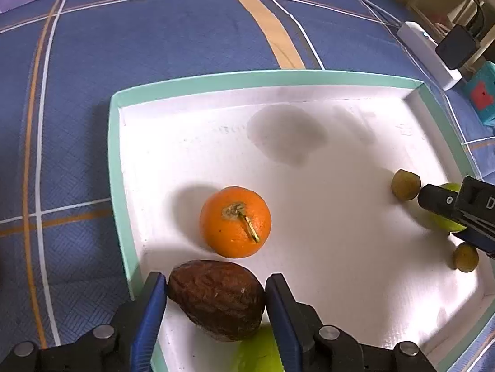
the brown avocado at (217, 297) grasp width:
4.4 centimeters
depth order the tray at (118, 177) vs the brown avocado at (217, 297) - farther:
The tray
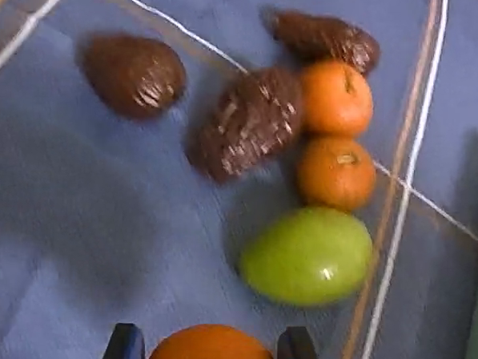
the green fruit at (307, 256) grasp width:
5.4 centimeters
